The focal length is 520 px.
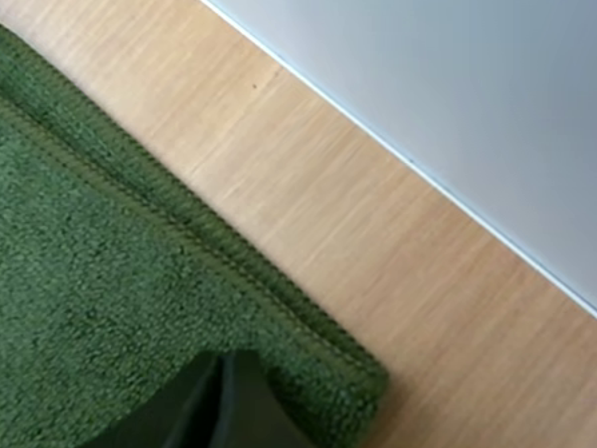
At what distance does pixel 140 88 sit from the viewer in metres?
0.150

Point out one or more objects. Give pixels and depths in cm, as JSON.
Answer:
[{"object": "towel", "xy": [15, 242], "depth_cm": 13.5}]

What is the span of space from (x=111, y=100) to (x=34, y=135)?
2.4 centimetres

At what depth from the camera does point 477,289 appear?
120 mm

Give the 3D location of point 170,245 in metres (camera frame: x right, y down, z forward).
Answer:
(-0.032, 0.005, 0.128)

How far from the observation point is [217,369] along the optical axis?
0.103 metres

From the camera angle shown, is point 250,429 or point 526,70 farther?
point 526,70

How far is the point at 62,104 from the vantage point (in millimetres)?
149

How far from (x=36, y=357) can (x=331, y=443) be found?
75 millimetres

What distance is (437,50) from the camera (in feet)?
0.450

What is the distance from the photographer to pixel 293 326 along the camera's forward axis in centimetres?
11.7

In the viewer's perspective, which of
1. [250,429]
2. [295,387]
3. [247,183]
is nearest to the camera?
[250,429]

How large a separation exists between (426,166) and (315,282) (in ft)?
0.132

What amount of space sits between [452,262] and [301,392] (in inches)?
1.81

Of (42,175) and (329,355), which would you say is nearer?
(329,355)

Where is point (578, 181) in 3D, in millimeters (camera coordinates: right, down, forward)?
(66, -10, 123)

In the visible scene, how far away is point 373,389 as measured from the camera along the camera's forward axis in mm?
113

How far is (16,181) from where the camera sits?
139 millimetres
